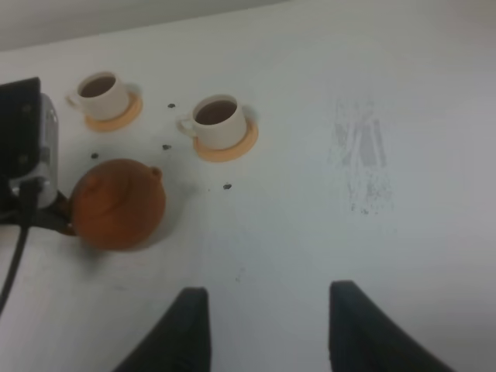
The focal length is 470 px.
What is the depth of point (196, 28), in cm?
69.3
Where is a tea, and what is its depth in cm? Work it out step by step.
Position in the image: (217, 112)
Opposite edges: (195, 120), (236, 104)
Apparent size = √((236 − 195)² + (120 − 104)²) = 44 px
Real size ≈ 4.7 cm
Distance from the camera = focal length × real size / apparent size = 470 × 4.7 / 44 = 50.2 cm
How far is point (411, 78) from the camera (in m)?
0.524
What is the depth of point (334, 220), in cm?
42.3
